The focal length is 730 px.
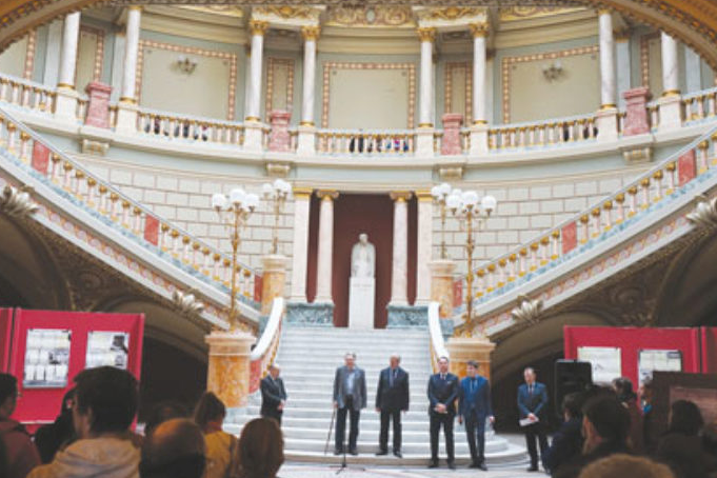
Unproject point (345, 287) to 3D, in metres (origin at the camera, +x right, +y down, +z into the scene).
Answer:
(-0.30, 1.15, 17.19)

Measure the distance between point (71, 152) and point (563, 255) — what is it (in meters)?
9.99

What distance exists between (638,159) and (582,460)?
1287 centimetres

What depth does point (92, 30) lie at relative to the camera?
56.3ft

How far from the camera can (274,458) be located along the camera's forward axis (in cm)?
251

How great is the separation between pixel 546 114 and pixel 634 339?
9622 mm

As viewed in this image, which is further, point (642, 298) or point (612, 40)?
point (612, 40)

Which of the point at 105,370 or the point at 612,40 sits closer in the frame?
the point at 105,370

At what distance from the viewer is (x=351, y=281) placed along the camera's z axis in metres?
15.9

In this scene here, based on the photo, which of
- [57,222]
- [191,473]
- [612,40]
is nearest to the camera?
[191,473]

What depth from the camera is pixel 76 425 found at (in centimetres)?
222

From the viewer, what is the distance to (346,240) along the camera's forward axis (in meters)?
17.3

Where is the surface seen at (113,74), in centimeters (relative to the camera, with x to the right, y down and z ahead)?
(-577, -388, 1723)

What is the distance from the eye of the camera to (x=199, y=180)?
52.8 feet

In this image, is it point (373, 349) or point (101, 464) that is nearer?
point (101, 464)

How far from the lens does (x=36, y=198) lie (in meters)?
10.6

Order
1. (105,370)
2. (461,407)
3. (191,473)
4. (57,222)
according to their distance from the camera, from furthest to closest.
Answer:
1. (57,222)
2. (461,407)
3. (105,370)
4. (191,473)

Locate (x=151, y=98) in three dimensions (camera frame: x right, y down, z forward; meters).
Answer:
(-4.94, -3.35, 17.44)

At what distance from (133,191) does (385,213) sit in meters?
5.70

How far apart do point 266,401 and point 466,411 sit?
231 cm

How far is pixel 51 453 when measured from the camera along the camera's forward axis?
3.28 m

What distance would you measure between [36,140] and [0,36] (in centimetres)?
519

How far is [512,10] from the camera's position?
17.4 meters
